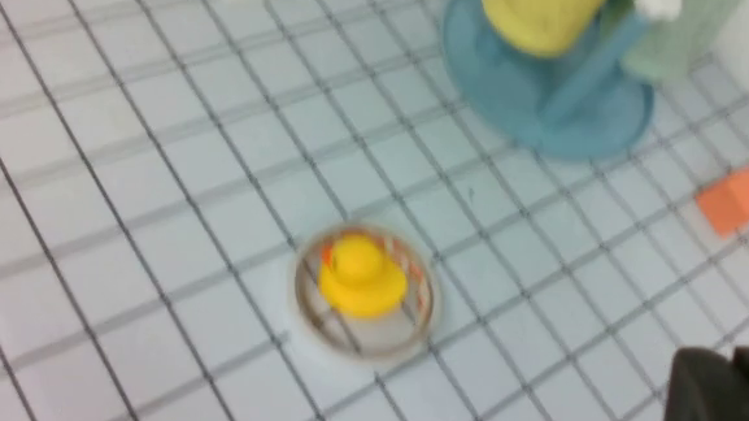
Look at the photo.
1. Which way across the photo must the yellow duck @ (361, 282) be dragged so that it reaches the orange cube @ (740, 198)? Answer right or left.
Right.
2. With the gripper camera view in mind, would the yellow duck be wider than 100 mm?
No.
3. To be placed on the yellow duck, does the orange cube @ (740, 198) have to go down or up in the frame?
Down.
